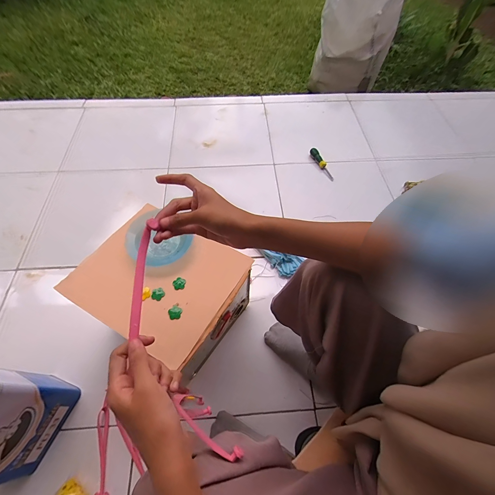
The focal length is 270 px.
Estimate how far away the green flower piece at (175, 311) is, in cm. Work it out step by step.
Endpoints: (175, 304), (175, 319)
Real size: about 2.7 cm
Size in pixels = 319 - 304 = 15 px
Distance from the camera = focal length * real size / size in pixels = 270 * 2.7 / 15 = 48.6 cm
